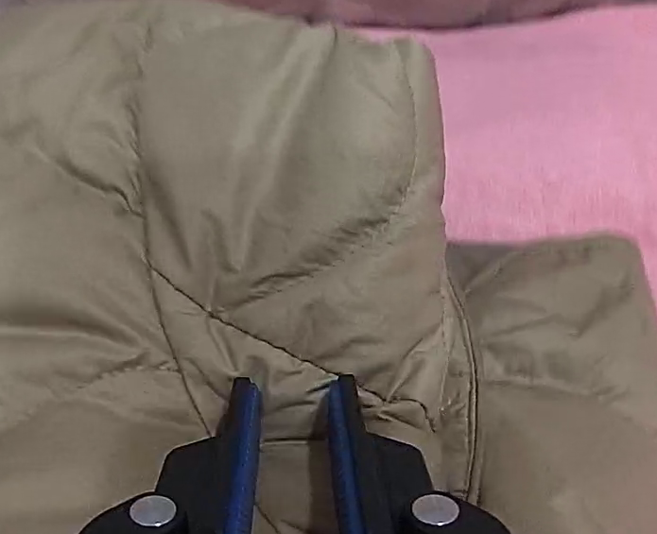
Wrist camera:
What is the distance between the camera and the spot at (370, 347) in cm?
=> approximately 11.9 cm
What's the z-distance of the spot at (285, 471) from the camera in cm?
=> approximately 10.9 cm
Please report the distance between the lens and the spot at (263, 92). (Unit: cm)
=> approximately 13.8 cm
Is the spot at (55, 45) nearer the camera than the spot at (542, 70), or is it the reverse?
=> the spot at (55, 45)
What distance is the spot at (77, 44) from the camera at in cm?
=> approximately 15.5 cm
